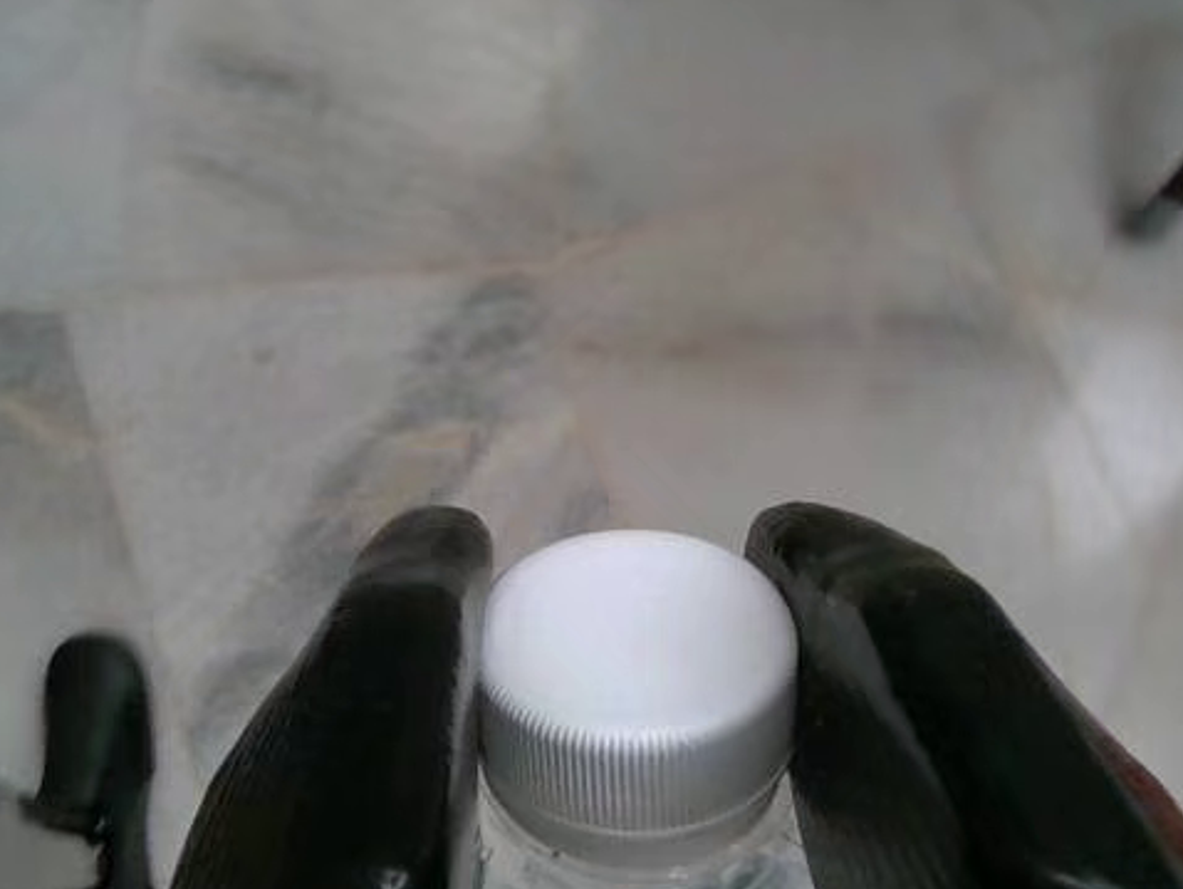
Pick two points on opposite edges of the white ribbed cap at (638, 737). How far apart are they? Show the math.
True size: about 2.9 cm
Opposite edges: (638, 531), (638, 862)
Apparent size = 862 - 531 = 331 px
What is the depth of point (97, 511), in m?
0.711
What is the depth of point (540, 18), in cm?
77.1
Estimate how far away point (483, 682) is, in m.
0.080
